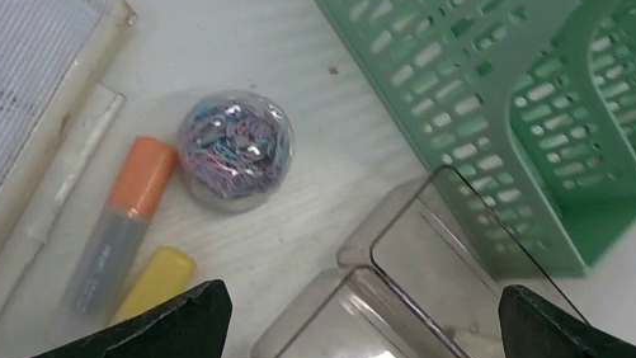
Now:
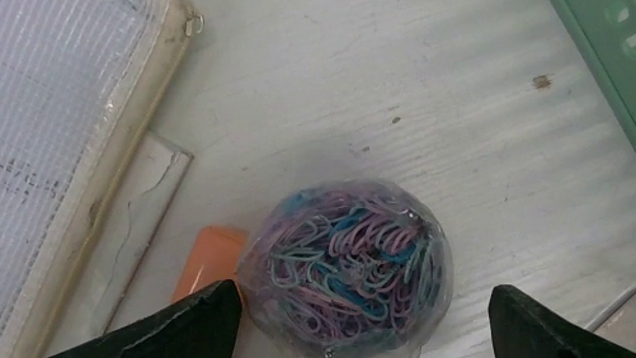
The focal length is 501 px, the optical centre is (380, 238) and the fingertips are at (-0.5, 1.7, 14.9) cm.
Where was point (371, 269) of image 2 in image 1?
[249, 147]
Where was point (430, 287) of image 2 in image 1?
[282, 158]
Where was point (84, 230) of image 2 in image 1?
[57, 132]
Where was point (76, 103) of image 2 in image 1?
[54, 56]
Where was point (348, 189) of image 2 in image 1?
[233, 101]
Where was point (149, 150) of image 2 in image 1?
[98, 92]
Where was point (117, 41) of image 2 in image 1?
[83, 23]
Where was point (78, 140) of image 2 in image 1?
[54, 79]
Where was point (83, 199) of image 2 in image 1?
[58, 113]
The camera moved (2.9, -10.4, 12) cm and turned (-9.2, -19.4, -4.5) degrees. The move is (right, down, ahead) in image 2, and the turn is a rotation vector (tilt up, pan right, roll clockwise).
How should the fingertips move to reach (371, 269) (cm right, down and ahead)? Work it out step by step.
Same point in image 1: (249, 147)
Lens distortion: small
With the camera's turn undone = (249, 147) rotated by (9.2, 19.4, 4.5) degrees = (431, 60)
Parallax in y = 60 - 269 = -209 px
Pixels from centre = 60 - 238 = -178 px
Depth = (focal length * move down - pixels from centre * move ahead) / parallax = (501 * (-10.4) - (-178) * 12) / (-209) = (-5210.4 - (-2136)) / (-209) = -3074.4 / (-209) = 14.7 cm
Right of the camera = (x - centre x) * depth / focal length = (371 - 380) * 14.7 / 501 = -0.3 cm
Down from the camera = (y - centre y) * depth / focal length = (269 - 238) * 14.7 / 501 = 0.9 cm
Offset = (right, down, depth) - fingertips = (-0.3, 0.9, 14.7) - (-0.5, 1.7, 14.9) = (0.2, -0.8, -0.2) cm
Between the fingers? yes
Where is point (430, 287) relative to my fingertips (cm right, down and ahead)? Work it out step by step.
Same point in image 1: (282, 158)
Lens distortion: small
With the camera's turn undone = (282, 158) rotated by (9.2, 19.4, 4.5) degrees = (463, 72)
Parallax in y = 72 - 287 = -215 px
Pixels from centre = 72 - 238 = -166 px
Depth = (focal length * move down - pixels from centre * move ahead) / parallax = (501 * (-10.4) - (-166) * 12) / (-215) = (-5210.4 - (-1992)) / (-215) = -3218.4 / (-215) = 15.0 cm
Right of the camera = (x - centre x) * depth / focal length = (430 - 380) * 15.0 / 501 = 1.5 cm
Down from the camera = (y - centre y) * depth / focal length = (287 - 238) * 15.0 / 501 = 1.5 cm
Offset = (right, down, depth) - fingertips = (1.5, 1.5, 15.0) - (-0.5, 1.7, 14.9) = (2.0, -0.2, 0.1) cm
Between the fingers? maybe
